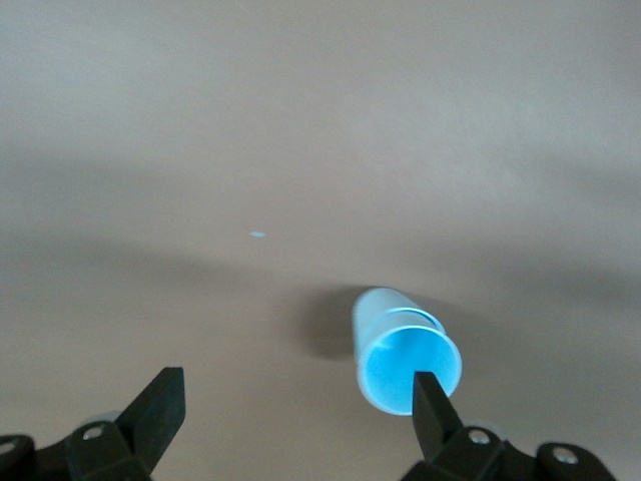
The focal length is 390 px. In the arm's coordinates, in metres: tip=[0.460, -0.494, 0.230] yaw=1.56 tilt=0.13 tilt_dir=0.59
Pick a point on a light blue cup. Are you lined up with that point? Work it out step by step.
Light blue cup: at (402, 340)
Spot straight below the gripper: (296, 263)
Error right in the image ≈ 0.101 m
Error up in the image ≈ -0.074 m
Image right, in the arm's axes = (cos(yaw), sin(yaw)) = (cos(1.56), sin(1.56)) = (0.011, 1.000)
Image up, in the arm's axes = (-sin(yaw), cos(yaw)) = (-1.000, 0.011)
Move = error right × image right + error up × image up = 0.101 × (0.011, 1.000) + (-0.074) × (-1.000, 0.011) = (0.075, 0.100) m
Goal = tip + move = (0.460, -0.494) + (0.075, 0.100) = (0.535, -0.394) m
Distance to move = √(0.075² + 0.100²) = 0.125 m
Lined up (within 0.02 m)? 0.125 ≥ 0.02, so no
